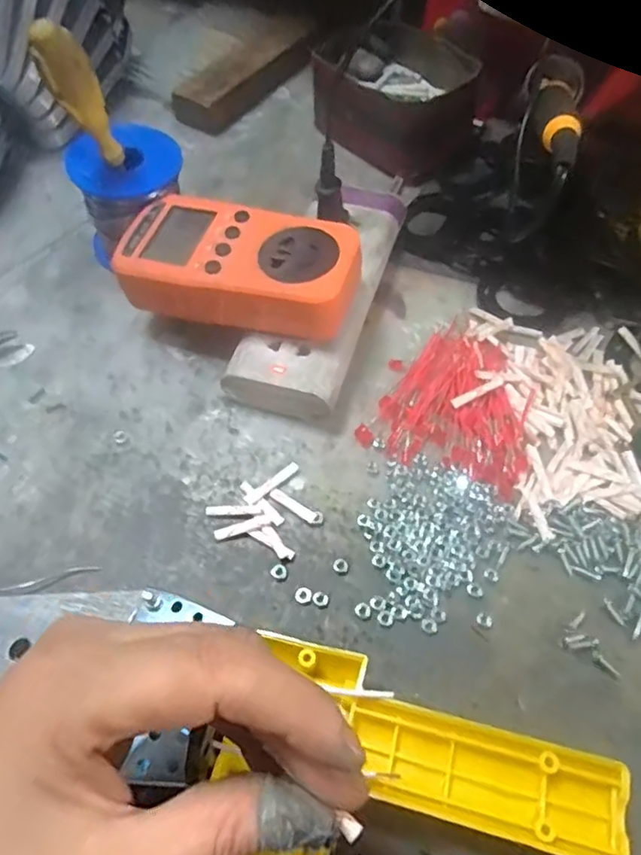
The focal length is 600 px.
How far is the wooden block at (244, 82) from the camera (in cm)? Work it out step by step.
Opposite edges: (181, 122), (315, 26)
Real size ≈ 13.5 cm
Size in the image = √((315 - 181)² + (122 - 26)²) = 165 px
Distance from the camera = focal length × real size / size in the image = 600 × 13.5 / 165 = 49.1 cm
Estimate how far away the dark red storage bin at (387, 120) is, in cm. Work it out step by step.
Opposite edges: (314, 100), (476, 100)
Real size ≈ 12.2 cm
Size in the image = 476 - 314 = 162 px
Distance from the camera = focal length × real size / size in the image = 600 × 12.2 / 162 = 45.2 cm
